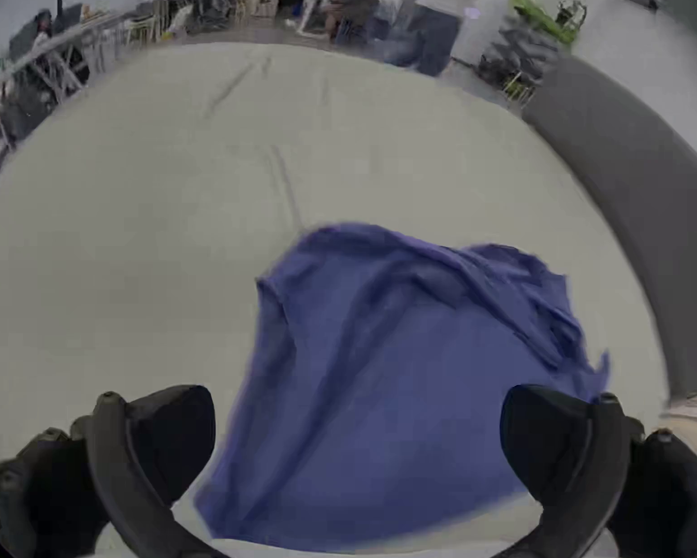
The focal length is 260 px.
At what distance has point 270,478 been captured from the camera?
16.3 cm

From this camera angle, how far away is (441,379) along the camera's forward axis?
241 mm

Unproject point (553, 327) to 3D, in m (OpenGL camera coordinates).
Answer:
(0.299, -0.076, -0.294)

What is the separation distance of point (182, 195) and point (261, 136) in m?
0.17

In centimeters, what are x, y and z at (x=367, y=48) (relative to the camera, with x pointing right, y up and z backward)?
(27.7, 354.2, -288.5)

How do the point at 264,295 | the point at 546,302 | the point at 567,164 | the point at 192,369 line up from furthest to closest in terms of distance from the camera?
the point at 567,164, the point at 546,302, the point at 264,295, the point at 192,369

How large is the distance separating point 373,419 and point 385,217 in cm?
24.9

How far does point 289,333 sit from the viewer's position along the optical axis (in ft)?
0.77

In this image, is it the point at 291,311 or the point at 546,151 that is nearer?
the point at 291,311

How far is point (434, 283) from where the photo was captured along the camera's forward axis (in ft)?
0.93

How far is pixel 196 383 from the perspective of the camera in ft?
0.64

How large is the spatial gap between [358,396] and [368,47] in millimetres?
4704

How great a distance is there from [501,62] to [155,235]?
6998 millimetres

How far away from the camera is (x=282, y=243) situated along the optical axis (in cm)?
28.3

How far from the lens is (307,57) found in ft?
2.18

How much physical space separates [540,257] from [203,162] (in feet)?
1.95

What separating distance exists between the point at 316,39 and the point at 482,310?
420.2 centimetres

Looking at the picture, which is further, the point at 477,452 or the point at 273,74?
the point at 273,74

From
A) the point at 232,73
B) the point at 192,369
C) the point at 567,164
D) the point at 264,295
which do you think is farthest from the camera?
the point at 567,164

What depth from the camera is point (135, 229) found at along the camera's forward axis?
0.24 metres

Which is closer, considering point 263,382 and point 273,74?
point 263,382

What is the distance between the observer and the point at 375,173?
385 mm

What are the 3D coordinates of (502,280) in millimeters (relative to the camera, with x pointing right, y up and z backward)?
(209, -4, -309)
